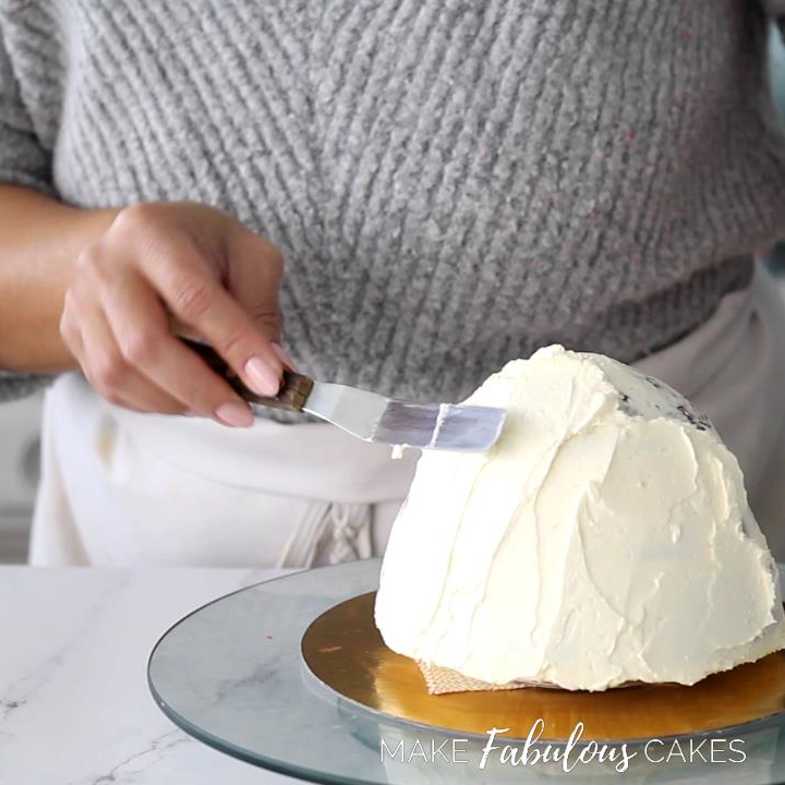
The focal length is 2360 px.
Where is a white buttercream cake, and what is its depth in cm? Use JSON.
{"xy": [580, 540], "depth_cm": 86.6}
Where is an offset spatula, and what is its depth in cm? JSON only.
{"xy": [371, 411], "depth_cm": 89.8}
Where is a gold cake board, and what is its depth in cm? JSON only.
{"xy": [560, 710], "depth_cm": 84.8}
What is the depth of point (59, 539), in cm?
120.7
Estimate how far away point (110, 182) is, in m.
1.058
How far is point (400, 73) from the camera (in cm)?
101.4
